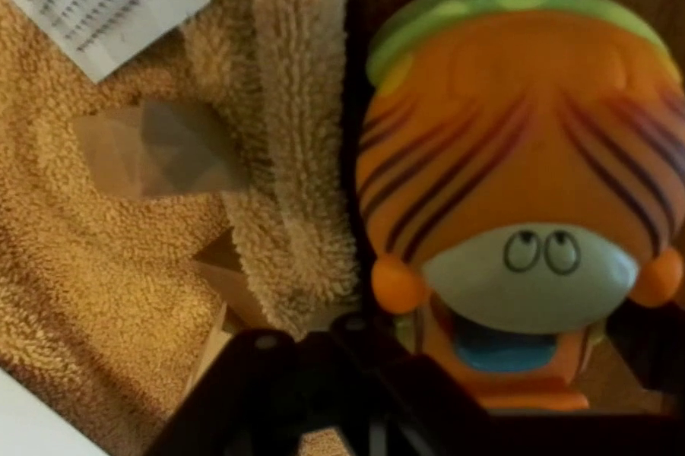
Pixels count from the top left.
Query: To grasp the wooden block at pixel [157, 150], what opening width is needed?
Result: 25 millimeters wide.
